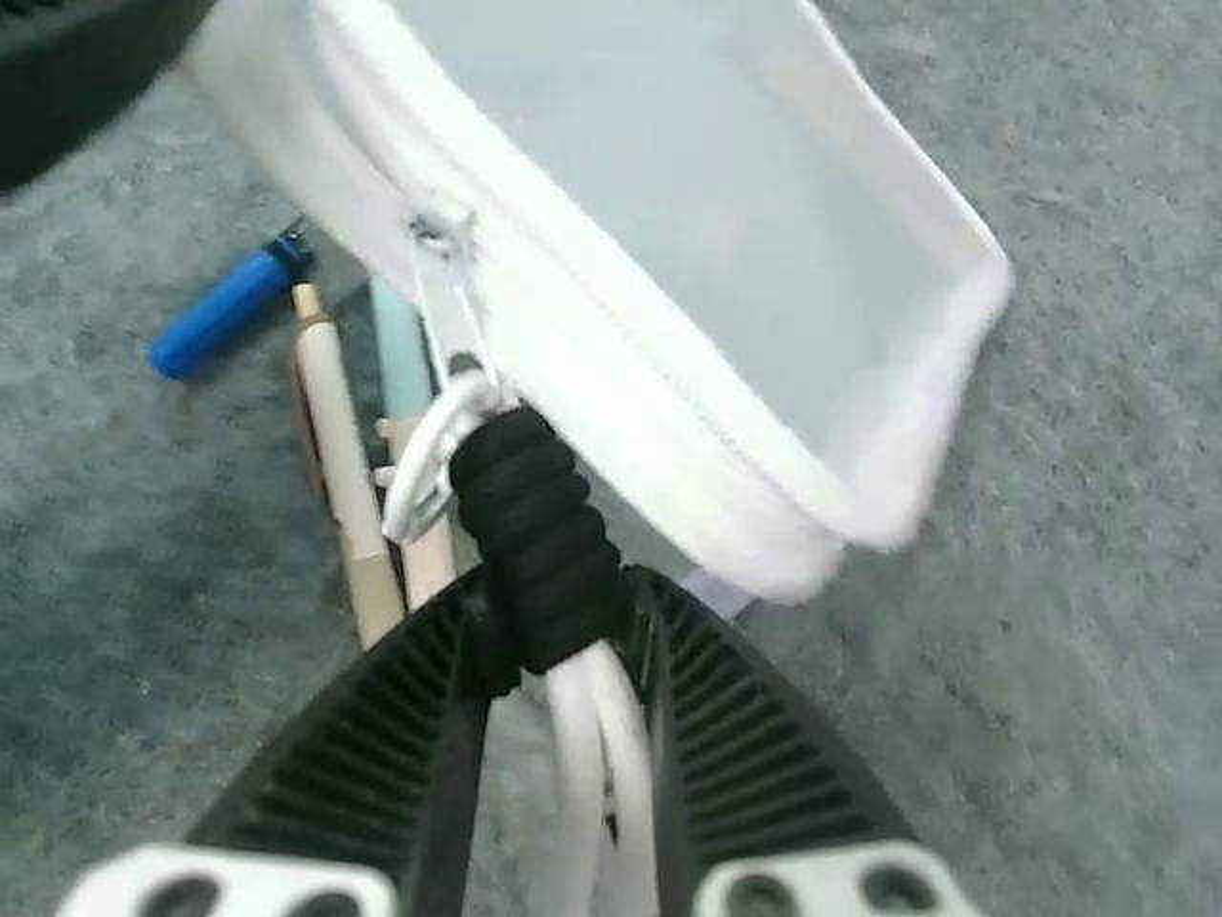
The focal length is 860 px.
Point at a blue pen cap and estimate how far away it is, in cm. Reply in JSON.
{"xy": [226, 312], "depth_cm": 22.9}
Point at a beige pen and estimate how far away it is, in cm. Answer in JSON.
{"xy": [350, 501], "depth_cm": 21.6}
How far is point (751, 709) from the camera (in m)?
0.101
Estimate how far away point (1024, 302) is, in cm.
27.5
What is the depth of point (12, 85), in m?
0.131
